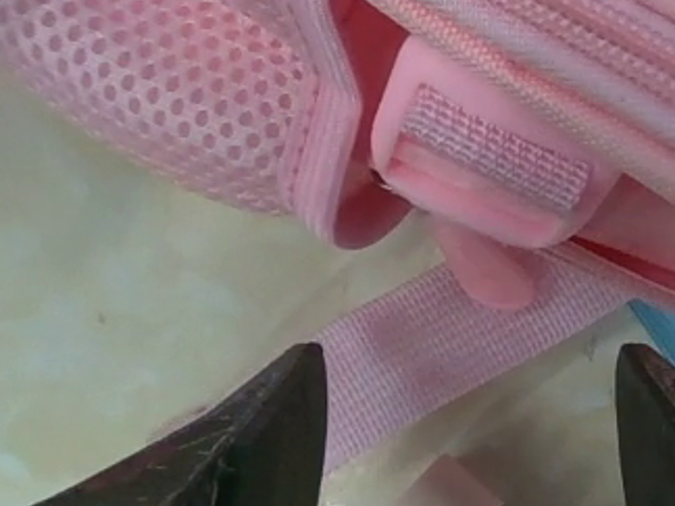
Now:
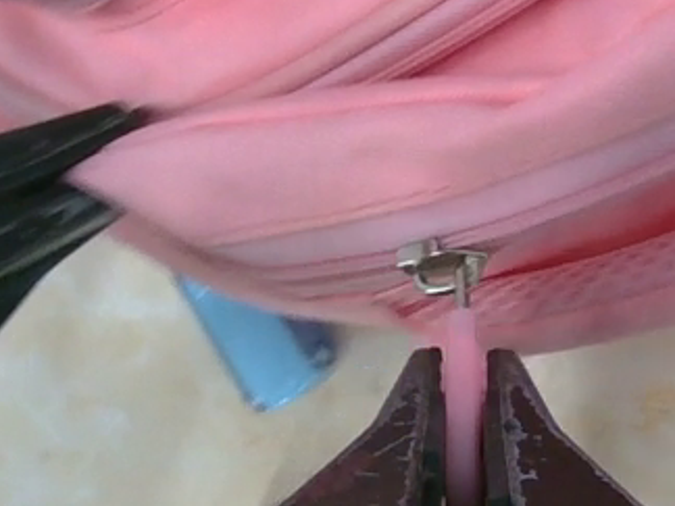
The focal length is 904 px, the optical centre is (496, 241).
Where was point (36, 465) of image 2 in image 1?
[84, 325]
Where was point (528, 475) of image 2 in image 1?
on the gripper
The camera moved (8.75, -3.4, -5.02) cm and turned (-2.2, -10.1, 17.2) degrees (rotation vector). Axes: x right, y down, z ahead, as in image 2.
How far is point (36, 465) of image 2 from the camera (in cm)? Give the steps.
In image 1: (84, 325)
Lens distortion: small
With the camera's turn undone = (84, 325) rotated by (2.2, 10.1, -17.2) degrees = (298, 374)
Disparity in x = 298 − 36 = 262 px
Pixels from centre = 298 − 496 = -198 px
Depth = (focal length × move right − pixels from centre × move ahead) / disparity = (904 × 8.75 − (-198) × (-5.02)) / 262 = (7910 − 993.96) / 262 = 6916.04 / 262 = 26.4 cm
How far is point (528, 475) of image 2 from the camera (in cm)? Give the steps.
In image 1: it moves with the camera, so can't triangulate
Depth by eye ≈ 9.0 cm
